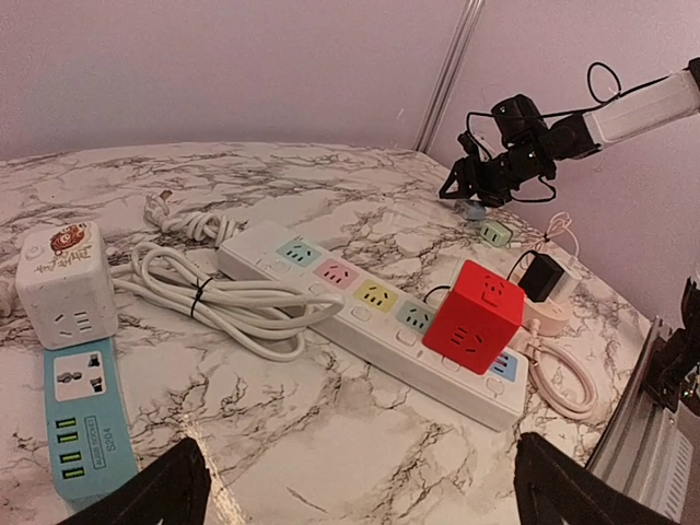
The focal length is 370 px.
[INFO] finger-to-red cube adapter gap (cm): 19.0
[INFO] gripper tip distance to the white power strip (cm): 20.5
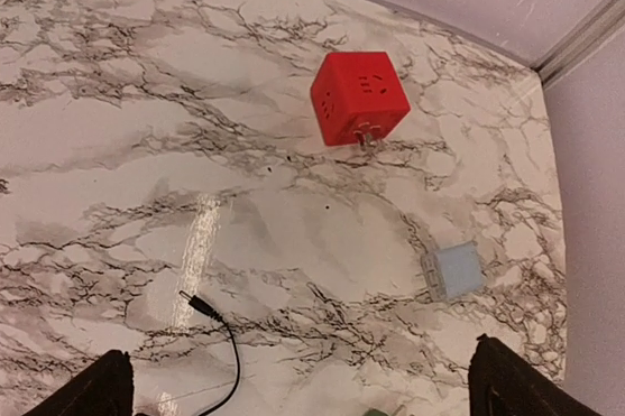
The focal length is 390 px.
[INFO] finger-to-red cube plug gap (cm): 23.0
